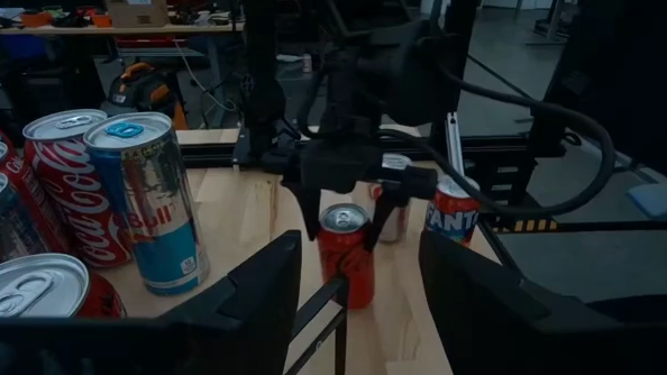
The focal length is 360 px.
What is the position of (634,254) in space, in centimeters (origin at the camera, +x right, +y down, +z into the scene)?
(144.6, 32.0, 173.9)

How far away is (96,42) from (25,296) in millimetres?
3612

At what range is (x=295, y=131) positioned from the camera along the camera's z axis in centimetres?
76.0

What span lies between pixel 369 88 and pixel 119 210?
211 millimetres

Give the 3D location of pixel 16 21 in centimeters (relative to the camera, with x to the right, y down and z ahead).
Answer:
(-219.2, -114.5, 246.6)

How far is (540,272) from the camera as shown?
5.346ft

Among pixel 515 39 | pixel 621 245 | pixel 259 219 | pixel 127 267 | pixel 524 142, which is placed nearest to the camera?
pixel 127 267

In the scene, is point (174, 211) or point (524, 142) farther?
point (524, 142)

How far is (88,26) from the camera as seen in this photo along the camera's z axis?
252.3 cm

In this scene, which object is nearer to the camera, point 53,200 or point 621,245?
point 53,200

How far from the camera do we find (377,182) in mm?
363

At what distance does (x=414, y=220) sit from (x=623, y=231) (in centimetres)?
188.1

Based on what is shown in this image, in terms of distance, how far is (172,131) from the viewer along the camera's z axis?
239 millimetres

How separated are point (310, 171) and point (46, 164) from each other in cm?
19.0

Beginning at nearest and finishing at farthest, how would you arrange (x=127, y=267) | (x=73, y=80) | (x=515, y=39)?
1. (x=127, y=267)
2. (x=73, y=80)
3. (x=515, y=39)

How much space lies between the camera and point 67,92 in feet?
8.00

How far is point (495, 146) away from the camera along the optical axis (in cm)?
76.9

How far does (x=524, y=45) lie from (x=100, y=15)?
4617 millimetres

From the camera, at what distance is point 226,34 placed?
2648 mm

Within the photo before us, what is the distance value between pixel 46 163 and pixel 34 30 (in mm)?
3033

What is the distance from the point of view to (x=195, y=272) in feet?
0.92

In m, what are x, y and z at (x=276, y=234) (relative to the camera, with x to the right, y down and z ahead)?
(-0.088, 0.072, 0.566)

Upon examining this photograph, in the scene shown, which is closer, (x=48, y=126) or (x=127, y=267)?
(x=48, y=126)
